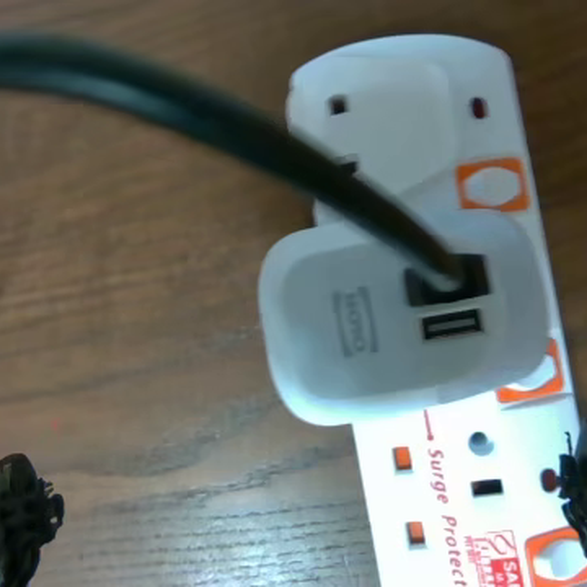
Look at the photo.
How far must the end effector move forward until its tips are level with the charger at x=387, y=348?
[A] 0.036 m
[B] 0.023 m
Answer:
A
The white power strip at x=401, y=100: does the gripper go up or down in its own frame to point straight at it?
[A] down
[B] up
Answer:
B
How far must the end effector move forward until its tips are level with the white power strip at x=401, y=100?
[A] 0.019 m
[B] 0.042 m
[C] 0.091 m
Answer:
C
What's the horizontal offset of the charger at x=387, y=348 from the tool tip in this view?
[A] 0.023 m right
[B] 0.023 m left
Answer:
A
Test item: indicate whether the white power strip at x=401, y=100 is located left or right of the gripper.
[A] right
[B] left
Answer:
A
